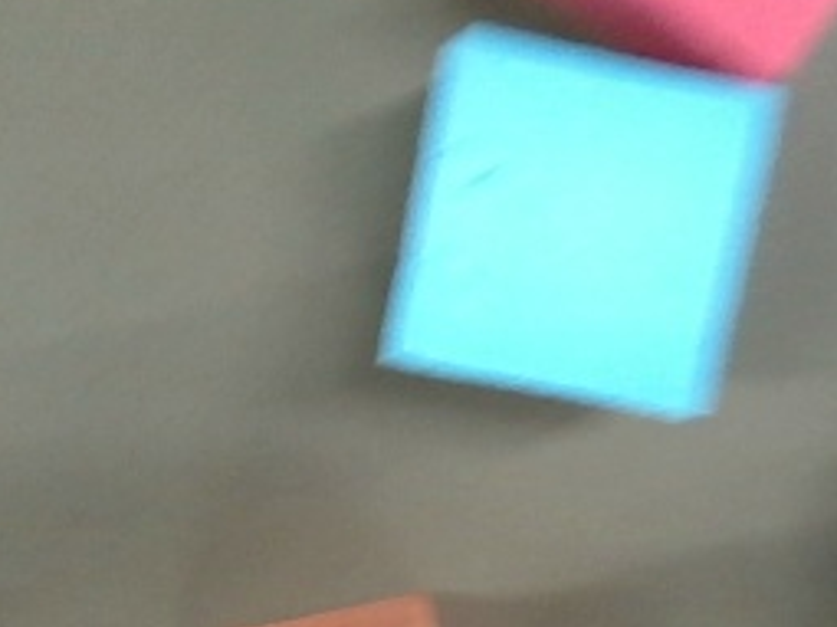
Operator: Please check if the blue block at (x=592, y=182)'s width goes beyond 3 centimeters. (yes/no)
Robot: yes
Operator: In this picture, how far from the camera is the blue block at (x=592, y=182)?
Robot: 23.2 centimeters
